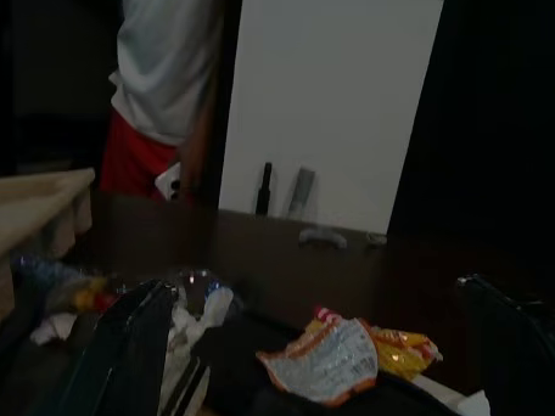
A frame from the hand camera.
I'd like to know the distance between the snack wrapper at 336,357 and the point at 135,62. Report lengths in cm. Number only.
94.4
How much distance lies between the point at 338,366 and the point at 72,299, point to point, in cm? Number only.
19.8
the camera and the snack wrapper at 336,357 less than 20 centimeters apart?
nope
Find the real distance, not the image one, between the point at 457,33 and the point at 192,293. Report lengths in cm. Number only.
67.3
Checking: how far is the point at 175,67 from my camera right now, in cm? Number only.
106.6
